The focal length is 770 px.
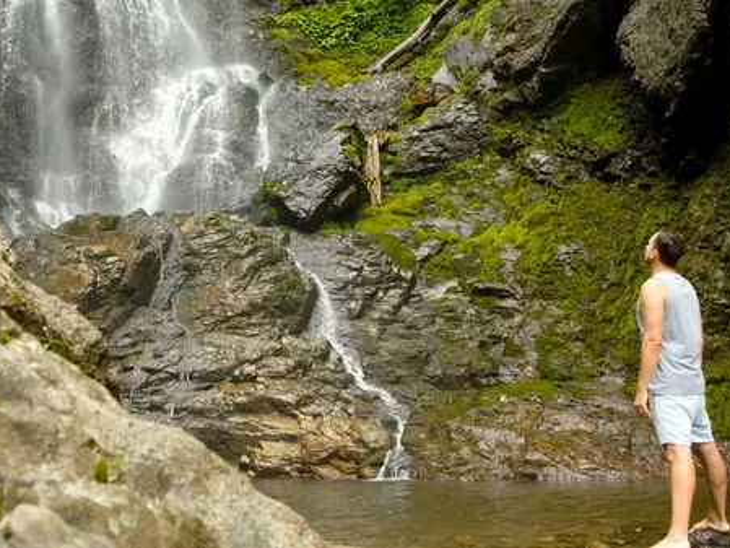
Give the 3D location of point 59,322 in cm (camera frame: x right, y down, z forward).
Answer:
(-204, 33, 502)

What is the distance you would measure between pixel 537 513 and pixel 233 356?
6994 mm

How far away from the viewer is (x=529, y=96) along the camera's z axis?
18.5 metres

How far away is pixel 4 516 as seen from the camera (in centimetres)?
232

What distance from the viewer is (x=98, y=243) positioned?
15.0 meters

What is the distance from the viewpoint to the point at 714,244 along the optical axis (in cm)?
1340

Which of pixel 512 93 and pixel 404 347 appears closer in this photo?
pixel 404 347

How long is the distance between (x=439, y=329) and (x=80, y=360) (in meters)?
10.6

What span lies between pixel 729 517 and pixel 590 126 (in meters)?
12.5

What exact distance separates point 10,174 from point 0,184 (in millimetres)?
416

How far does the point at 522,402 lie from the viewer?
40.7ft

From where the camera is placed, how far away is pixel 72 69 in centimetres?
2237

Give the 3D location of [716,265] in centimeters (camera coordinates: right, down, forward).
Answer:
(584, -14, 1319)

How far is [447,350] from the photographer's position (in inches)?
562

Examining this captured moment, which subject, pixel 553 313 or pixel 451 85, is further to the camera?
pixel 451 85

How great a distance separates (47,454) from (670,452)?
11.2ft

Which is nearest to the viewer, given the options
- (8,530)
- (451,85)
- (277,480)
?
(8,530)

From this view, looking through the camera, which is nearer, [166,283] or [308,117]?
[166,283]

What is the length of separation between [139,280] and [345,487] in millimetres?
6853

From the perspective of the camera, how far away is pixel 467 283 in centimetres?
1592

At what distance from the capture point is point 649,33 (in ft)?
48.8

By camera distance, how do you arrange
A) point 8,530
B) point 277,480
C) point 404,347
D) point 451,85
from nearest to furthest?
point 8,530 < point 277,480 < point 404,347 < point 451,85

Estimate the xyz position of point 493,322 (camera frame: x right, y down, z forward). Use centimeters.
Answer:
(246, 94, 1495)
